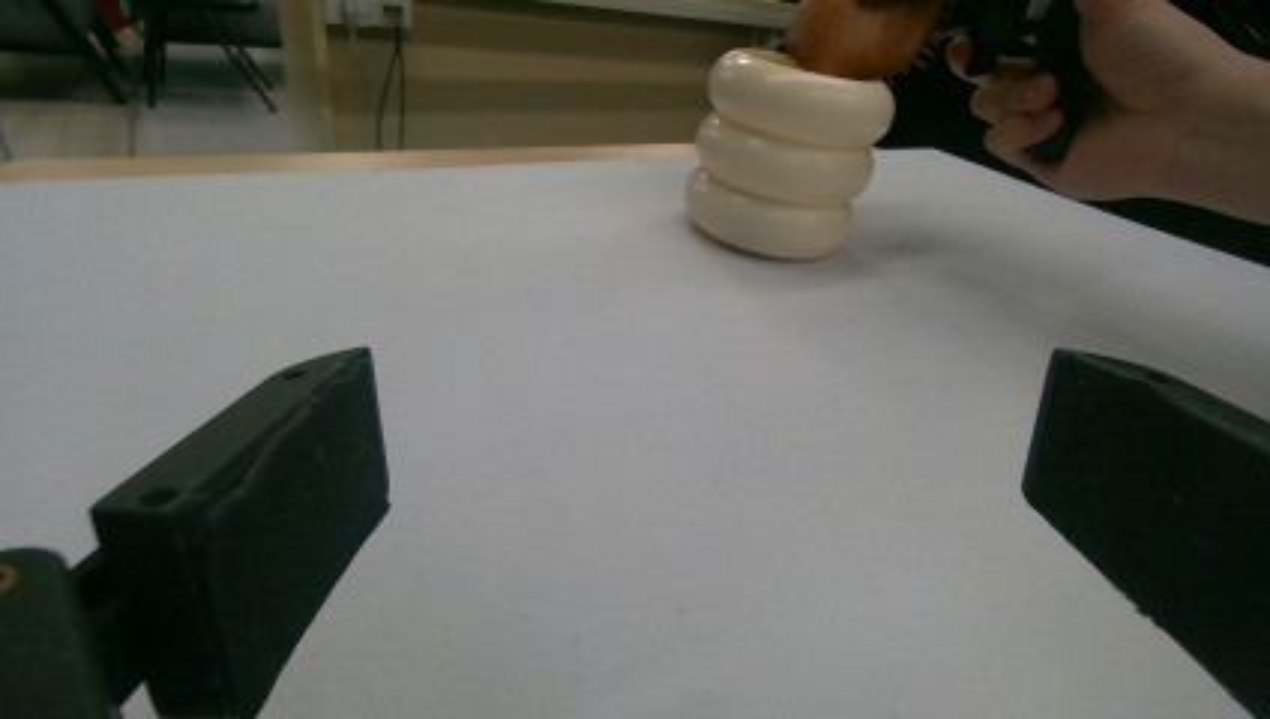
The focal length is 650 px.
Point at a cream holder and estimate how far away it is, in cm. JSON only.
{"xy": [795, 127], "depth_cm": 33.2}
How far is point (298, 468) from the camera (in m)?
0.069
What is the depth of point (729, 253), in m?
0.376
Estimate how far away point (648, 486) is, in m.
0.208
